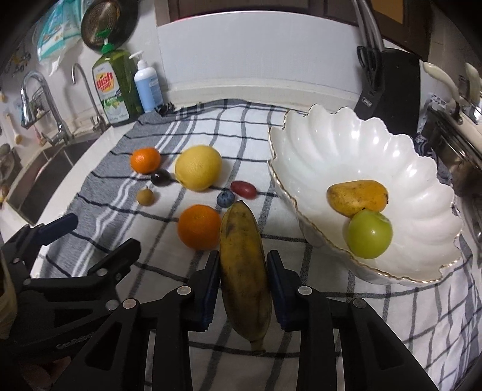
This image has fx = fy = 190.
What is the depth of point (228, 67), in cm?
36.4
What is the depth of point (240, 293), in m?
0.093
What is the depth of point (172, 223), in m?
0.206
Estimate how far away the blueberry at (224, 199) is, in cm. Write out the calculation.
True size ≈ 2.1 cm
Opposite edges: (219, 205), (232, 192)
Size in pixels = √((232 − 219)² + (205 − 192)²) = 18 px
Distance from the camera = focal length × true size ÷ size in pixels = 190 × 2.1 ÷ 18 = 22.2 cm
